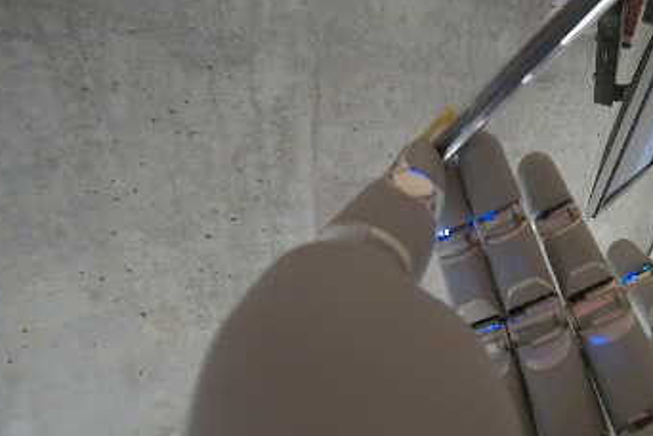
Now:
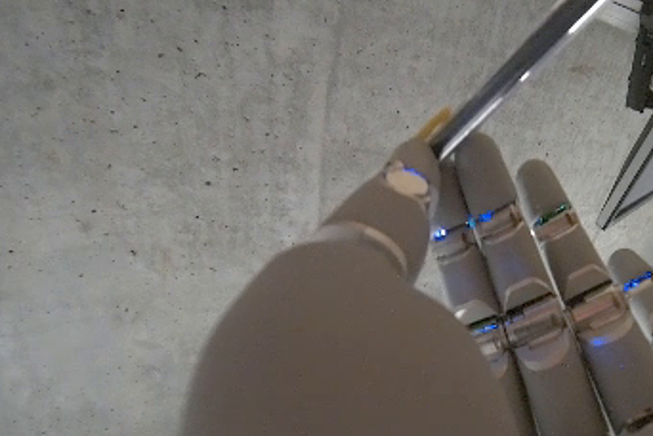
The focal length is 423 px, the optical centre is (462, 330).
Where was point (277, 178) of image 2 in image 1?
[274, 222]
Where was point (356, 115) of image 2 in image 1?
[341, 151]
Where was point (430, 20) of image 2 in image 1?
[401, 52]
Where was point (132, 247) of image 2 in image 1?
[141, 309]
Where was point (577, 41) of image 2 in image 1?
hidden
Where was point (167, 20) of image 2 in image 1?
[157, 86]
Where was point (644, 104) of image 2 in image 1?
[611, 98]
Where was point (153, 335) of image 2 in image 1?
[168, 395]
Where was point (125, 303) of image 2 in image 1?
[138, 366]
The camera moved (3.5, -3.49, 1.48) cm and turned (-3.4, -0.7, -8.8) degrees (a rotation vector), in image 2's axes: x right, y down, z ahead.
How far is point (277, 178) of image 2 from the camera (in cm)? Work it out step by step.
Same point in image 1: (274, 222)
Lens distortion: small, but non-square pixels can throw off triangulation
Depth ≈ 91.0 cm
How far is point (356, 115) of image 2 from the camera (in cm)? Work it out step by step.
Same point in image 1: (341, 151)
Lens distortion: small, but non-square pixels can throw off triangulation
Depth ≈ 92.5 cm
